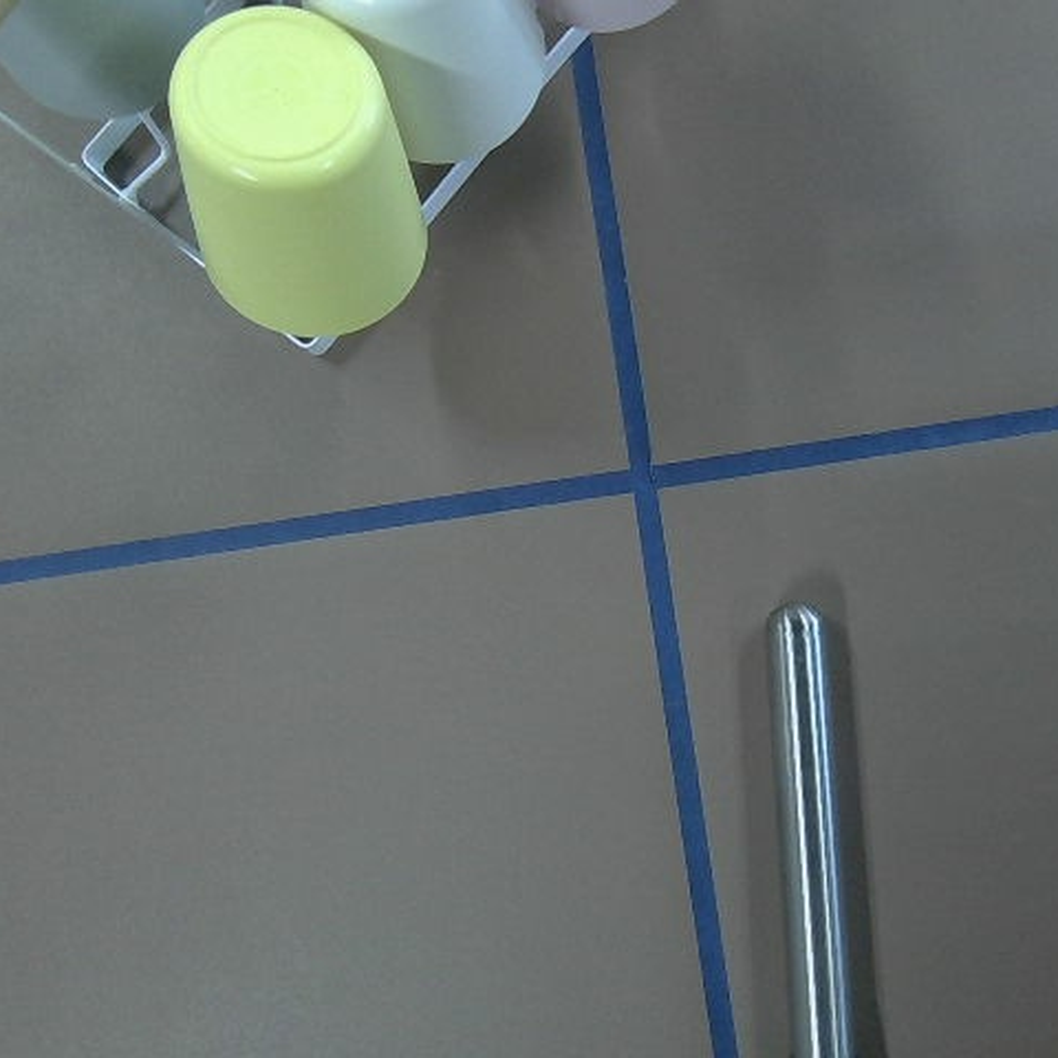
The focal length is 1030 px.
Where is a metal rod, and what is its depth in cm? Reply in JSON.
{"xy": [821, 1003], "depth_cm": 39.2}
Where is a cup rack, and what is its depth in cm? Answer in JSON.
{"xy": [126, 159], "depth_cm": 44.0}
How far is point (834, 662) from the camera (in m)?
0.417
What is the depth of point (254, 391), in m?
0.435
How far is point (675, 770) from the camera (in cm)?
41.8
